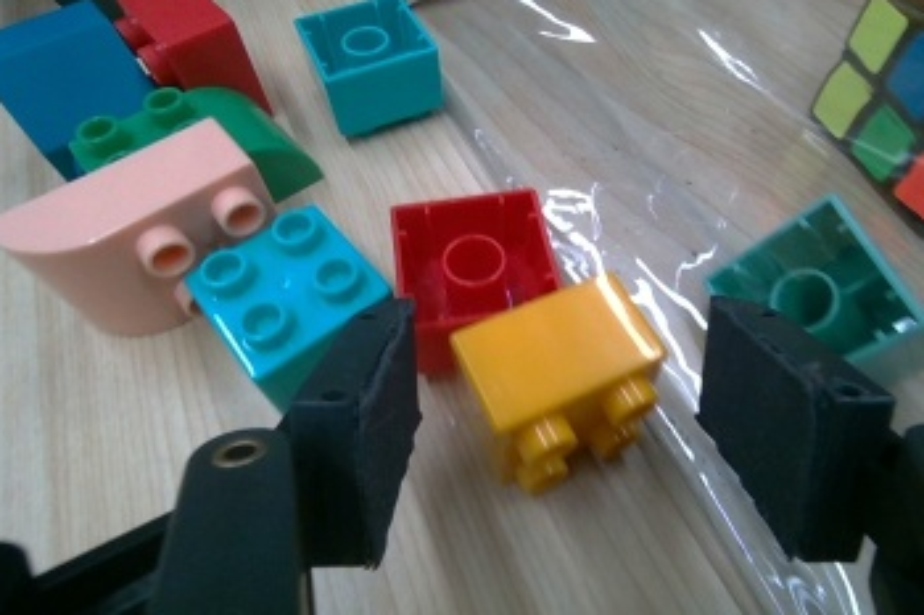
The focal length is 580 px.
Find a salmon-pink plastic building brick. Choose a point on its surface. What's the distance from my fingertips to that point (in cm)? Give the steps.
Where the fingertips would meet: pixel (556, 332), depth: about 11.2 cm
Salmon-pink plastic building brick: pixel (109, 238), depth: about 10.8 cm
Ahead = object depth - fingertip depth = 10.8 - 11.2 = -0.4 cm
Right of the fingertips: about -8.5 cm
Down from the fingertips: about -1.8 cm
Distance = sqrt(ahead^2 + right^2 + down^2) = sqrt((-0.4)^2 + (-8.5)^2 + (-1.8)^2) = 8.7 cm
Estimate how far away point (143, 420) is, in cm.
12.1
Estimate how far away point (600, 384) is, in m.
0.092
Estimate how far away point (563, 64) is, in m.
0.186
